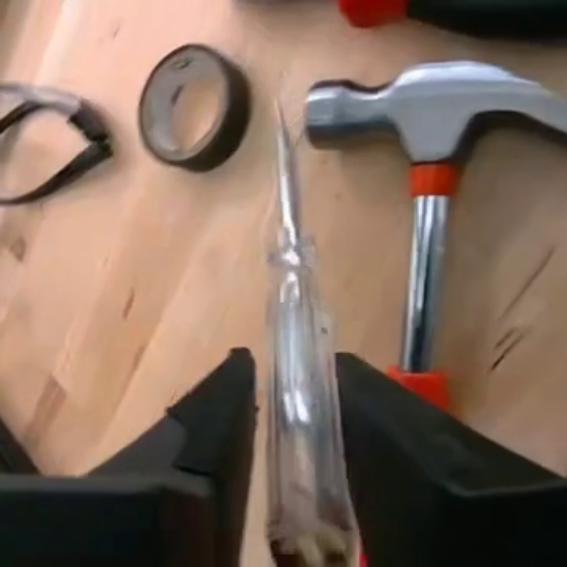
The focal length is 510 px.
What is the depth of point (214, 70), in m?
0.183
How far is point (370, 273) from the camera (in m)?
0.159
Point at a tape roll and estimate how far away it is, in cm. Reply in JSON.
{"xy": [196, 63], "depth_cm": 18.9}
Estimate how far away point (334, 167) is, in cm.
16.6
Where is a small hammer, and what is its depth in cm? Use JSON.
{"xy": [451, 100], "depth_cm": 13.4}
